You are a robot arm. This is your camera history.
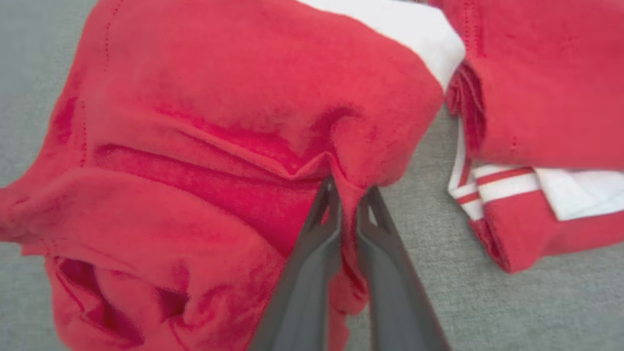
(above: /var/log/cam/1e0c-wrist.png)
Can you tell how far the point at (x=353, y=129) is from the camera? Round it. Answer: Roughly 9 centimeters.
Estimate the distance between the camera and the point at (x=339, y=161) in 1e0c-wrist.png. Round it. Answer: Maybe 10 centimeters.
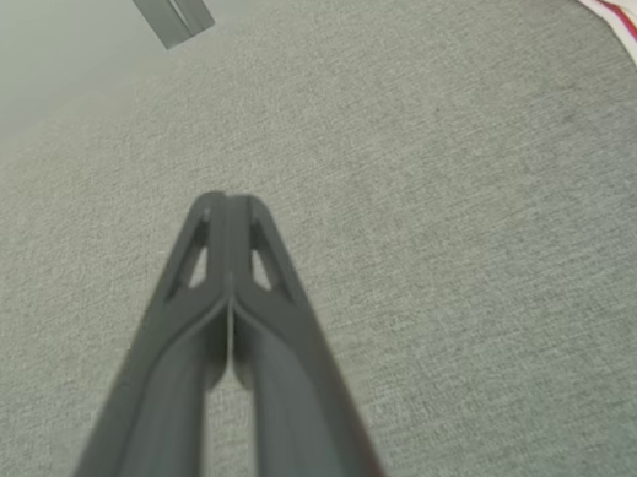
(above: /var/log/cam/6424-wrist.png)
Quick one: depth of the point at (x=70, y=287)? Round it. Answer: About 29 centimeters.
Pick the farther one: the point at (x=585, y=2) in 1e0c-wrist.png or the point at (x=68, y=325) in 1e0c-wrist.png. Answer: The point at (x=585, y=2) in 1e0c-wrist.png lies farther out.
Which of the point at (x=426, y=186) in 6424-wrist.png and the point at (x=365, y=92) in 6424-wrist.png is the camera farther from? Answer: I think the point at (x=365, y=92) in 6424-wrist.png.
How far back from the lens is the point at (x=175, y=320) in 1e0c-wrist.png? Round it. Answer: 10 centimeters, roughly.
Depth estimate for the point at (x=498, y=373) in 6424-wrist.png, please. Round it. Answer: Maybe 20 centimeters.
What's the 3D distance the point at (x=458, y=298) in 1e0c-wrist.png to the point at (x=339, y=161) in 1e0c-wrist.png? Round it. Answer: That's roughly 8 centimeters.
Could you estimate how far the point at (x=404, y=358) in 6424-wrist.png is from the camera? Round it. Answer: 21 centimeters.
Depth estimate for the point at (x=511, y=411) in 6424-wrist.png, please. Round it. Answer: Depth: 19 centimeters.
